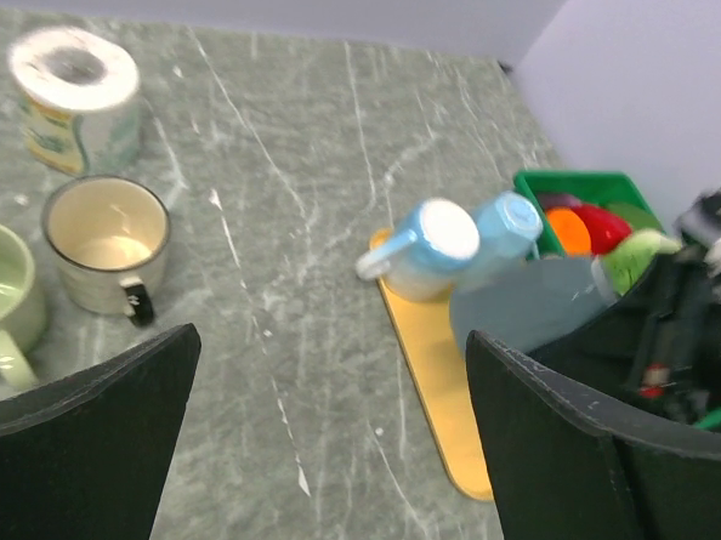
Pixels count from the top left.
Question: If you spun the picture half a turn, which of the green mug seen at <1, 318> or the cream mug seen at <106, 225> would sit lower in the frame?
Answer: The cream mug.

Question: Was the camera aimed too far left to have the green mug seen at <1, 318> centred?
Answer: No.

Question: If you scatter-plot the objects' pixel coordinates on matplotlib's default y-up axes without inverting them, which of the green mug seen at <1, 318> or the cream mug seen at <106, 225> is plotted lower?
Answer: The cream mug.

